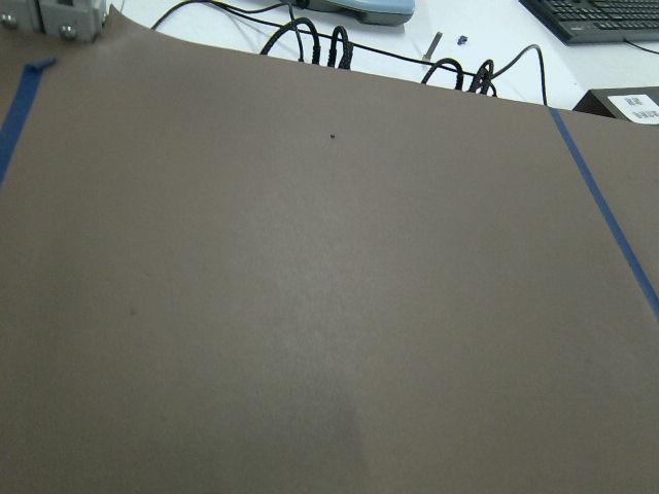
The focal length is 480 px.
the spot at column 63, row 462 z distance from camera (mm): 178
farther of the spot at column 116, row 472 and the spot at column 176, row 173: spot at column 176, row 173
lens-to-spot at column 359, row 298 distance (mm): 258
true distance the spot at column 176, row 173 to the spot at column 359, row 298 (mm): 126
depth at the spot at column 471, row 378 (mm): 249
